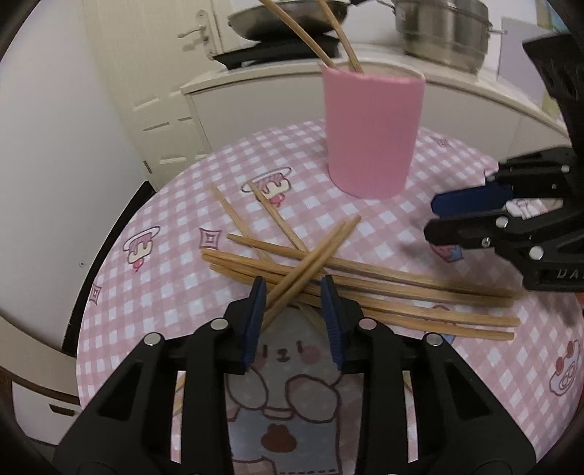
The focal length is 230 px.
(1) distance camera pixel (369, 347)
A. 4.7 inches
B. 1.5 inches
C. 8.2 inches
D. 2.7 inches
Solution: D
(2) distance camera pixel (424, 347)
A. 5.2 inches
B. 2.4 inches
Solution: B
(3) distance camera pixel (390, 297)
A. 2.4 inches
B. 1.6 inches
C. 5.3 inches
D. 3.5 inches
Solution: C
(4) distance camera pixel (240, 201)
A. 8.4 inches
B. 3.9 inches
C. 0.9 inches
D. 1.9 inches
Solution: A
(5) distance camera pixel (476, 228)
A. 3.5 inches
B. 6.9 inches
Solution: A
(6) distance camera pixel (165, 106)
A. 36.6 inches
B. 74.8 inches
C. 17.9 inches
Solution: A
